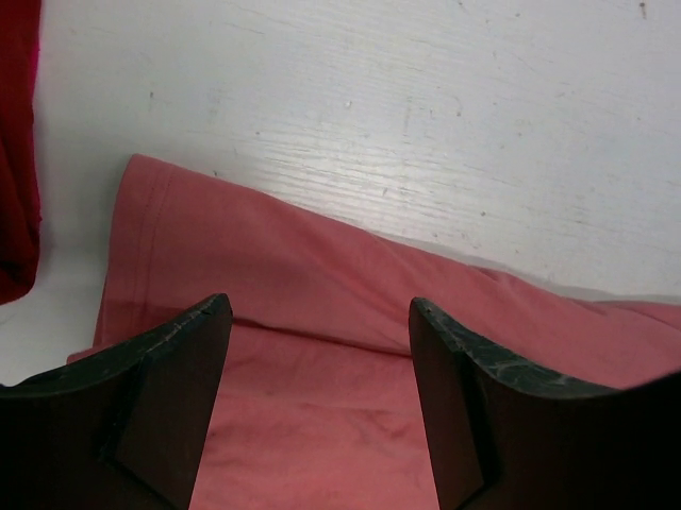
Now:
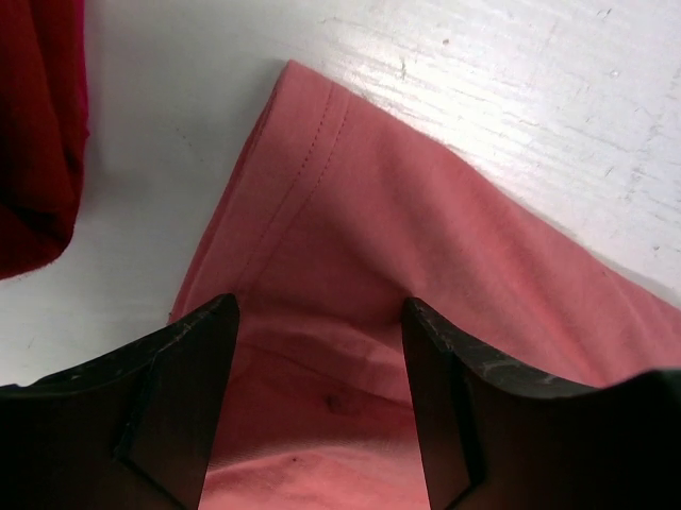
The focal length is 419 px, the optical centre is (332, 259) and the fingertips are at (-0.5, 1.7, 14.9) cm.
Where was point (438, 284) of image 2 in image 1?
[272, 281]
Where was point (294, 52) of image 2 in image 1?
[142, 149]
